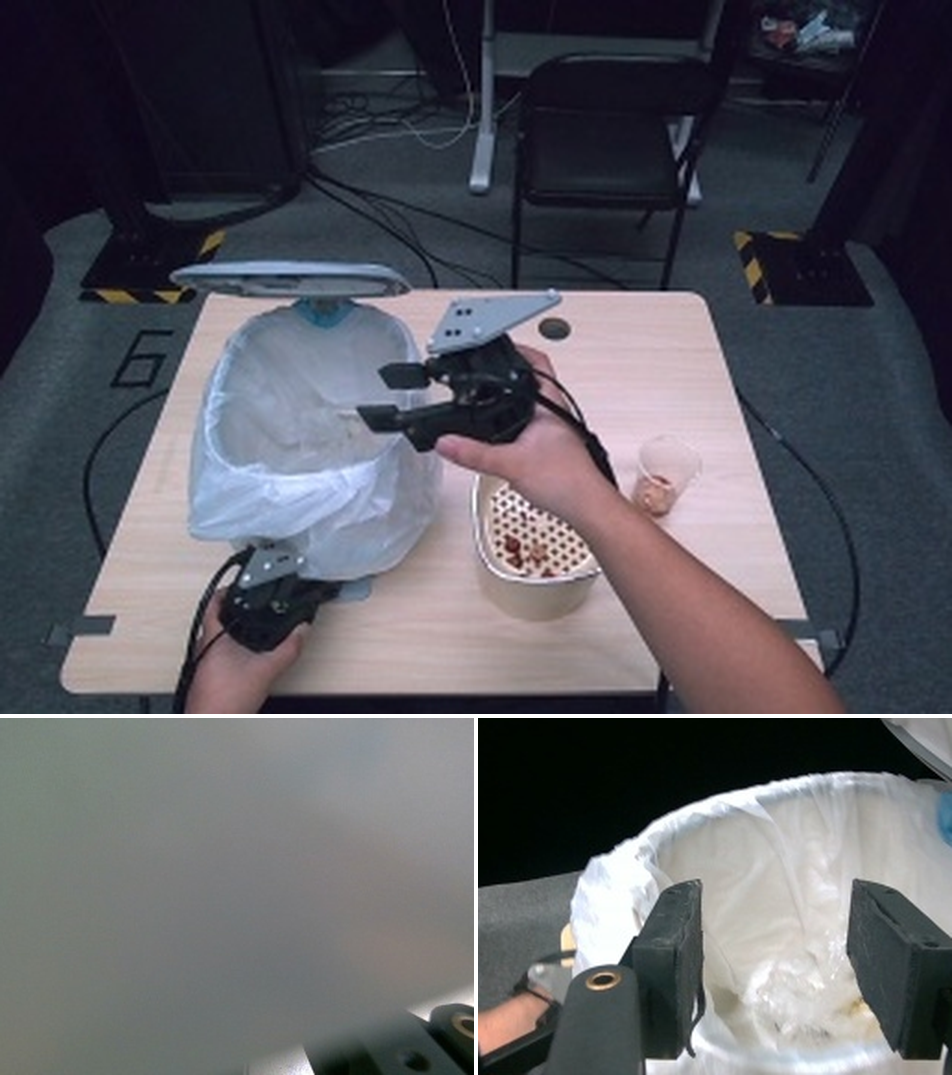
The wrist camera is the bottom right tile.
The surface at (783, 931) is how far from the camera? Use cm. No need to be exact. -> ~35 cm.
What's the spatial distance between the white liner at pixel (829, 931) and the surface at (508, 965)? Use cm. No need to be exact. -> ~136 cm.
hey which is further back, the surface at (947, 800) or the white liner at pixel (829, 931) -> The white liner at pixel (829, 931).
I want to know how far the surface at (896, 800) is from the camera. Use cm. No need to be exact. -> ~25 cm.
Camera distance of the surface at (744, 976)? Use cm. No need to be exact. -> ~35 cm.
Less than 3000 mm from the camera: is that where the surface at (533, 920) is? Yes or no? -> Yes.
